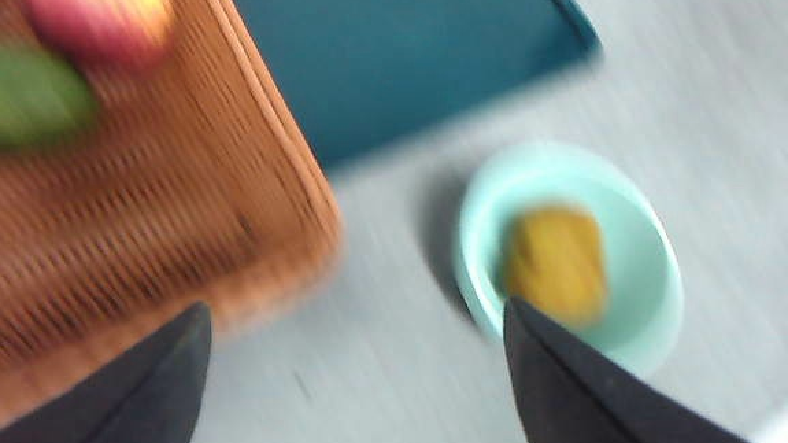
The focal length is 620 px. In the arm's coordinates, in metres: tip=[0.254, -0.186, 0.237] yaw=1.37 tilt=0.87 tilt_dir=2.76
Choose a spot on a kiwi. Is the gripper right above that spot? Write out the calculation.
Kiwi: at (555, 265)
Going straight down, the gripper lands at: (274, 430)
Offset right in the picture ≈ 0.141 m
Offset up in the picture ≈ 0.079 m
Picture right, in the arm's axes = (cos(yaw), sin(yaw)) = (cos(1.37), sin(1.37)) = (0.199, 0.980)
Picture up, in the arm's axes = (-sin(yaw), cos(yaw)) = (-0.980, 0.199)
Move = offset right × picture right + offset up × picture up = 0.141 × (0.199, 0.980) + 0.079 × (-0.980, 0.199) = (-0.049, 0.154) m
Goal = tip + move = (0.254, -0.186) + (-0.049, 0.154) = (0.205, -0.032) m
Distance to move = √((-0.049)² + 0.154²) = 0.162 m
Lined up (within 0.02 m)? 0.162 ≥ 0.02, so no
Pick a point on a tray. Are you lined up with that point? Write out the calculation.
Tray: at (404, 30)
Going straight down, the gripper lands at: (274, 430)
Offset right in the picture ≈ 0.072 m
Offset up in the picture ≈ 0.250 m
Picture right, in the arm's axes = (cos(yaw), sin(yaw)) = (cos(1.37), sin(1.37)) = (0.199, 0.980)
Picture up, in the arm's axes = (-sin(yaw), cos(yaw)) = (-0.980, 0.199)
Move = offset right × picture right + offset up × picture up = 0.072 × (0.199, 0.980) + 0.250 × (-0.980, 0.199) = (-0.231, 0.120) m
Goal = tip + move = (0.254, -0.186) + (-0.231, 0.120) = (0.023, -0.066) m
Distance to move = √((-0.231)² + 0.120²) = 0.260 m
Lined up (within 0.02 m)? 0.260 ≥ 0.02, so no
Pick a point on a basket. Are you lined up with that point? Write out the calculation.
Basket: at (104, 183)
Going straight down, the gripper lands at: (274, 430)
Offset right in the picture ≈ -0.097 m
Offset up in the picture ≈ 0.116 m
Picture right, in the arm's axes = (cos(yaw), sin(yaw)) = (cos(1.37), sin(1.37)) = (0.199, 0.980)
Picture up, in the arm's axes = (-sin(yaw), cos(yaw)) = (-0.980, 0.199)
Move = offset right × picture right + offset up × picture up = -0.097 × (0.199, 0.980) + 0.116 × (-0.980, 0.199) = (-0.133, -0.072) m
Goal = tip + move = (0.254, -0.186) + (-0.133, -0.072) = (0.121, -0.258) m
Distance to move = √((-0.133)² + (-0.072)²) = 0.151 m
Lined up (within 0.02 m)? 0.151 ≥ 0.02, so no
